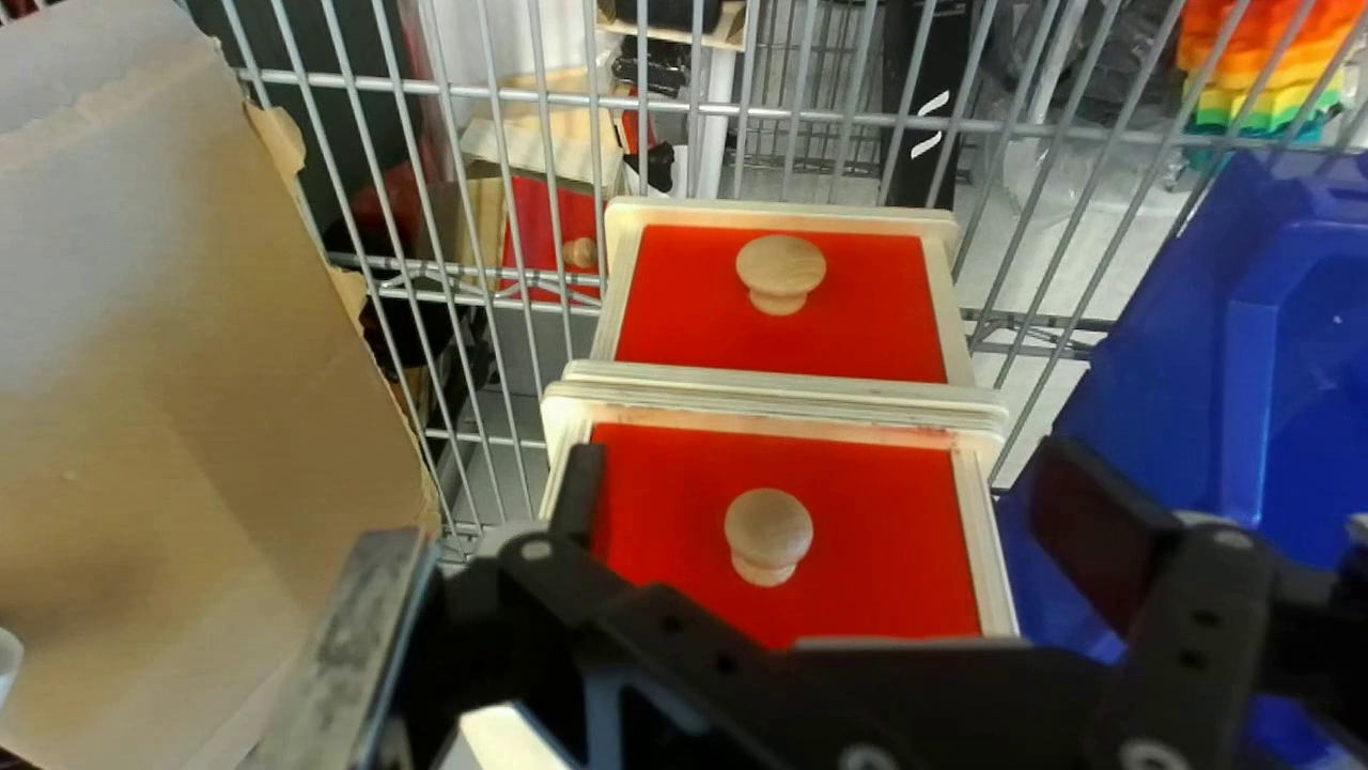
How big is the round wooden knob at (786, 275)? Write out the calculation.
Actual span ≈ 3.1 cm
Opposite edges: (739, 275), (824, 275)
Span in pixels = 824 − 739 = 85 px
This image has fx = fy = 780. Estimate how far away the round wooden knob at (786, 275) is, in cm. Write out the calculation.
Depth = focal length × actual span ÷ span in pixels = 780 × 3.1 ÷ 85 = 28.4 cm
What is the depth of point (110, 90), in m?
0.28
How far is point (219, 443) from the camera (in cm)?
36.0
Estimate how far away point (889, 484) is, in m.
0.24
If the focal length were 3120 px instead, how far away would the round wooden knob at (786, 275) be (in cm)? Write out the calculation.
Depth = focal length × actual span ÷ span in pixels = 3120 × 3.1 ÷ 85 = 113.8 cm
